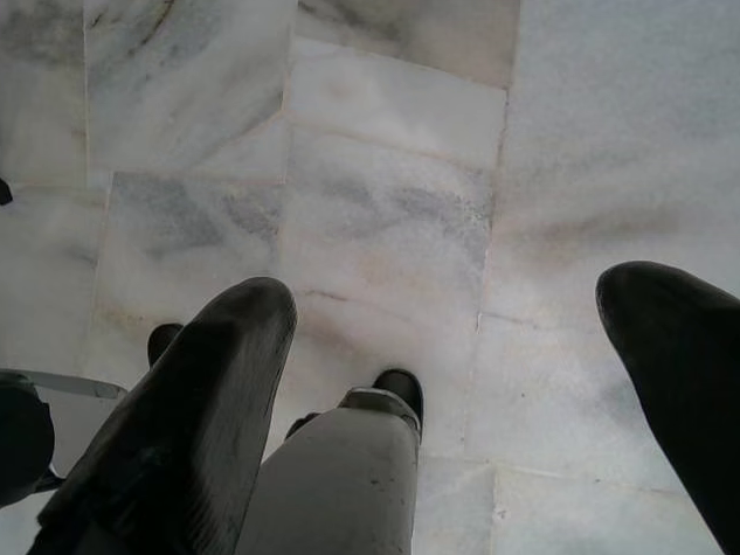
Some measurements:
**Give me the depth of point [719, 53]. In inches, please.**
Approximately 23.1 inches.

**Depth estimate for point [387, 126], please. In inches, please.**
Approximately 24.8 inches.

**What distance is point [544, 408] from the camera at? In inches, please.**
Approximately 23.2 inches.

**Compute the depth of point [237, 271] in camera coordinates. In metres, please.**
Approximately 0.643 metres.

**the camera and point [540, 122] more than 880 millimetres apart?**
No.

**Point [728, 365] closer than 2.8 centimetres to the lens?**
No.

